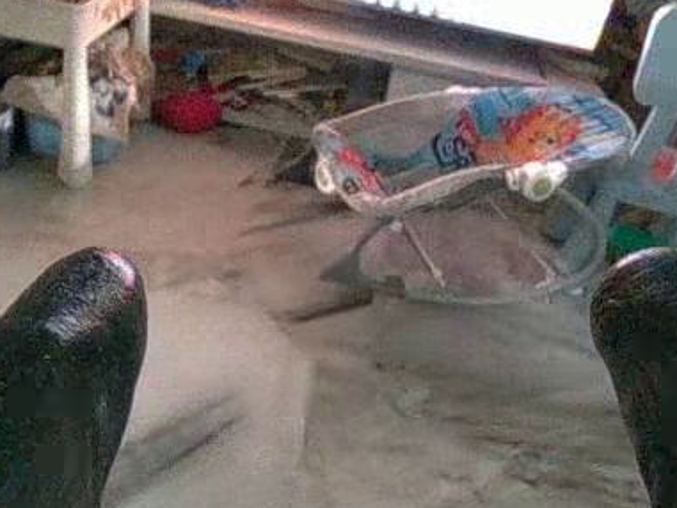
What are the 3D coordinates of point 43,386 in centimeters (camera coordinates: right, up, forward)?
(-2.9, -1.3, 7.0)

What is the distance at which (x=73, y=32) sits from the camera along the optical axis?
1394 millimetres

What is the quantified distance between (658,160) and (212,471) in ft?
3.523

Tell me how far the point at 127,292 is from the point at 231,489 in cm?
95.9

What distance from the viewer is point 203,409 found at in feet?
3.626

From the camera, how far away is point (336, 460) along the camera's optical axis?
42.28 inches

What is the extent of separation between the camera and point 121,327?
9.3cm

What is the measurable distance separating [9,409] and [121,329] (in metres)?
0.028

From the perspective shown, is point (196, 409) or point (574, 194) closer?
point (196, 409)

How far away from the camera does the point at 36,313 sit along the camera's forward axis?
0.081 m

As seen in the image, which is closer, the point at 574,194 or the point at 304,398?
the point at 304,398

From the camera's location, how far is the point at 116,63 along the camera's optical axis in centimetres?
161.2

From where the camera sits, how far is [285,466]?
41.15 inches

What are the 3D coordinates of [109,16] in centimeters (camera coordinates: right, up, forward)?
(-48.9, 50.5, 152.5)

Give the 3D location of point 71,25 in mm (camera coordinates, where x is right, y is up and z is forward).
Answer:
(-518, 443, 1385)

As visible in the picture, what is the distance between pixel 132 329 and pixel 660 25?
4.593 feet

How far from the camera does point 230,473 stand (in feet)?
3.337

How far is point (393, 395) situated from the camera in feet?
3.989

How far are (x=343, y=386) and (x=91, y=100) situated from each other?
839 mm

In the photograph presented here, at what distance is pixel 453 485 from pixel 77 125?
3.398ft
